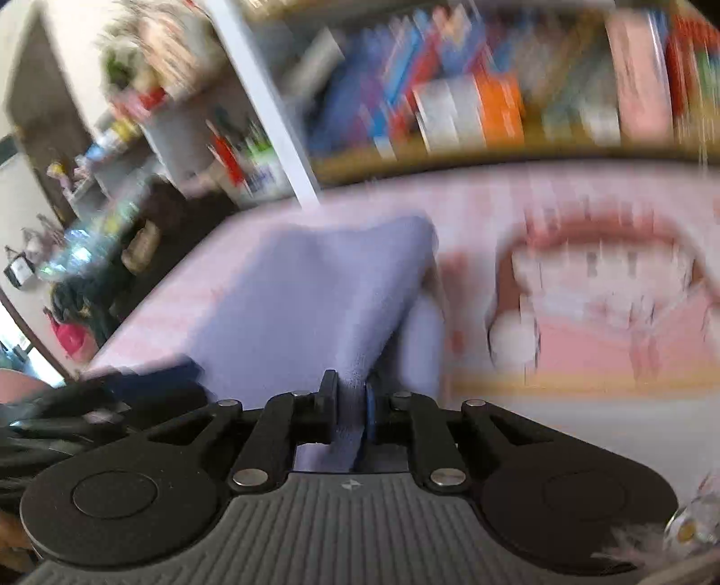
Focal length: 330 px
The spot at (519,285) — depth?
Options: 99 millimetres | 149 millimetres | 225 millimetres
225 millimetres
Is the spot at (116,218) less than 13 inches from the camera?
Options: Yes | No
No
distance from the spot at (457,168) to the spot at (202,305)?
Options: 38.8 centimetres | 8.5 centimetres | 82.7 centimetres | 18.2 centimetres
38.8 centimetres
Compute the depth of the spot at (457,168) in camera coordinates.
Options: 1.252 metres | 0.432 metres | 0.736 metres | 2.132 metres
0.432 metres
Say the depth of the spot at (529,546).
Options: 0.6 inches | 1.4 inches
1.4 inches
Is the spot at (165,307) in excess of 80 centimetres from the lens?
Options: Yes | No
No
